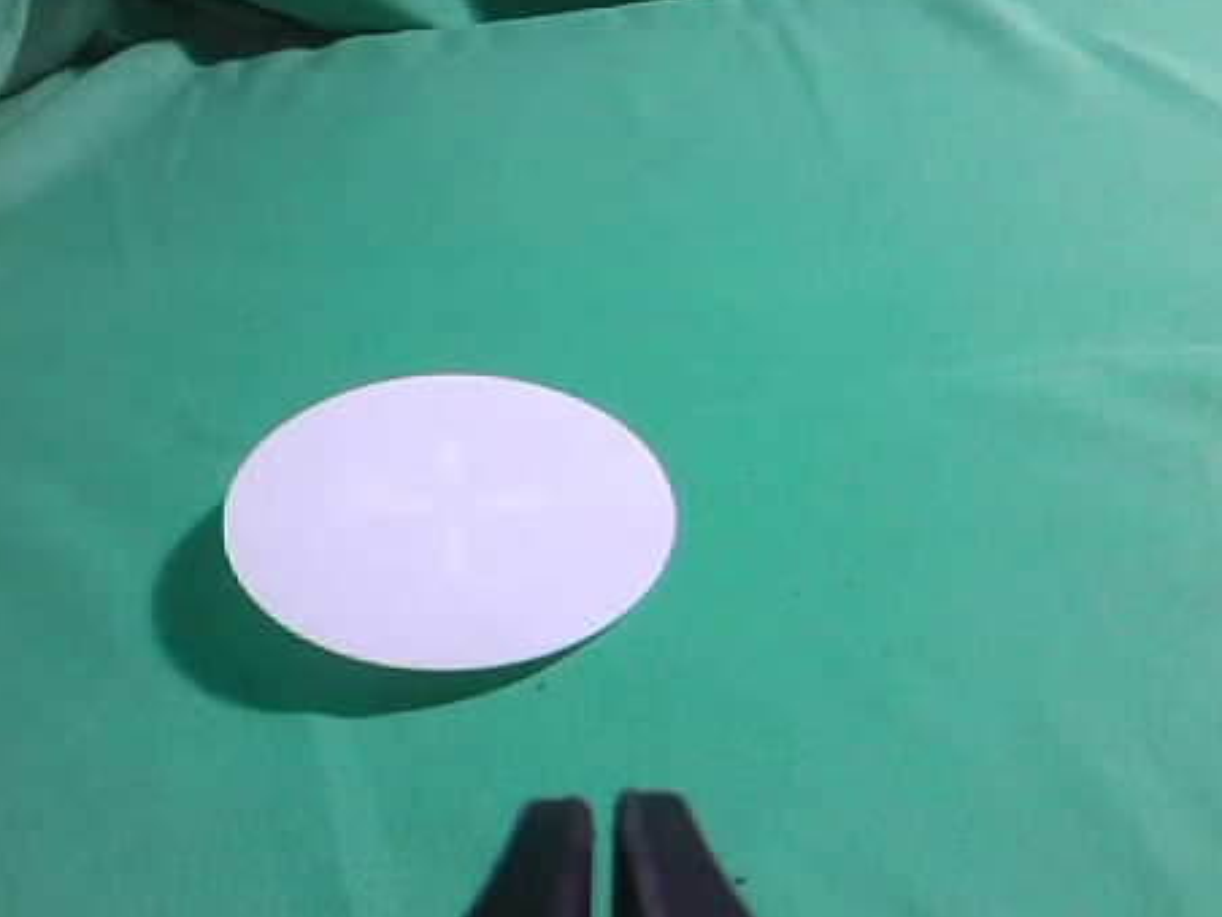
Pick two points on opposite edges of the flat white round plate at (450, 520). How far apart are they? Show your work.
Actual size ≈ 9.7 cm
Edges: (225, 523), (677, 523)
Size in pixels = 677 - 225 = 452 px
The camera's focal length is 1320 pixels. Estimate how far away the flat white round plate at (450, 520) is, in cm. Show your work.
Distance from the camera = focal length × actual size / size in pixels = 1320 × 9.7 / 452 = 28.3 cm
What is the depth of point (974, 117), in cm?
41.8
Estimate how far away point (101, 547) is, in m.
0.297
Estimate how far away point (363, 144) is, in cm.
44.5
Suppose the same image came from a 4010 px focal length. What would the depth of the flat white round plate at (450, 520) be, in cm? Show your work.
Distance from the camera = focal length × actual size / size in pixels = 4010 × 9.7 / 452 = 86.1 cm
